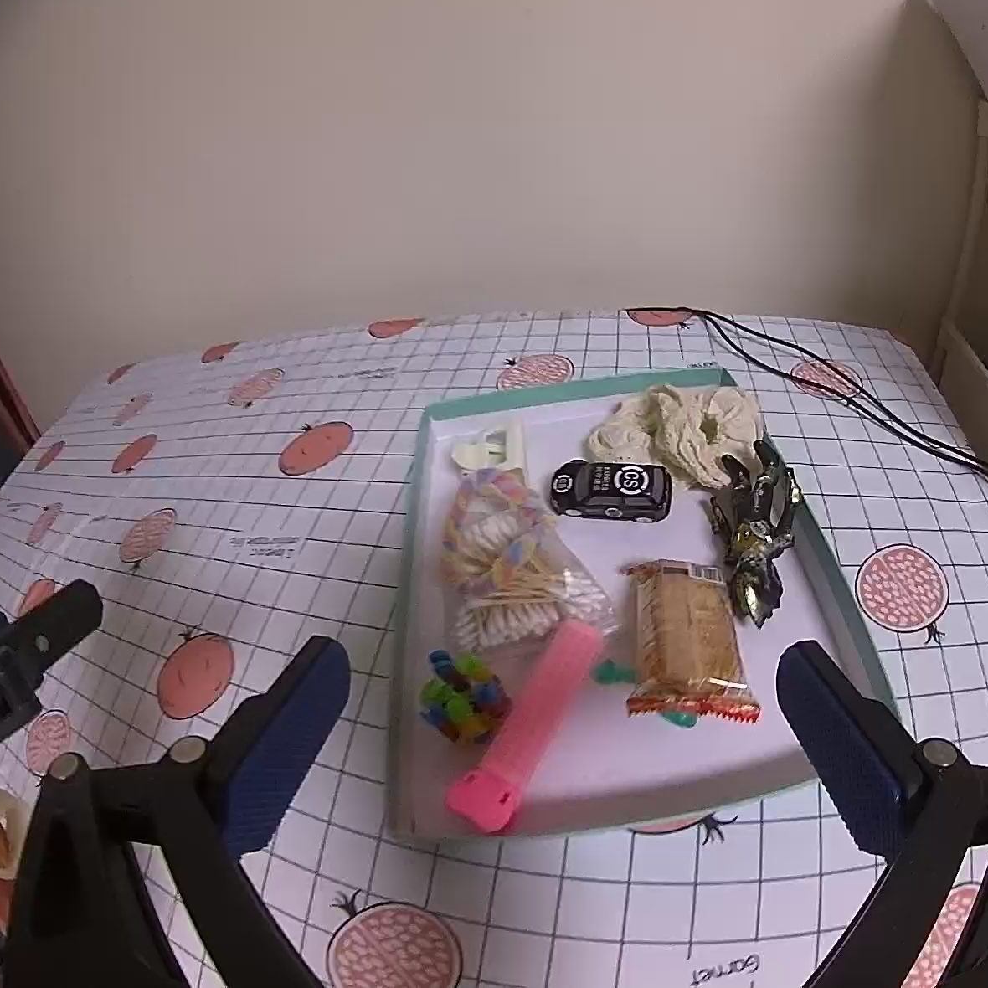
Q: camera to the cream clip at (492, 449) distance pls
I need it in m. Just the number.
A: 0.337
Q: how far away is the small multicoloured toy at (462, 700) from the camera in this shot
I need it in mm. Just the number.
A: 205
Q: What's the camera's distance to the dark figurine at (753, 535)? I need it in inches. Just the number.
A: 10.2
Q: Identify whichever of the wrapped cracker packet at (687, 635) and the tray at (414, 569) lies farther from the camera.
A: tray
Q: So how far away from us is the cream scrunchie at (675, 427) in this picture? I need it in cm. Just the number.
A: 30.3
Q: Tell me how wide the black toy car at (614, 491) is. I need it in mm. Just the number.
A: 34
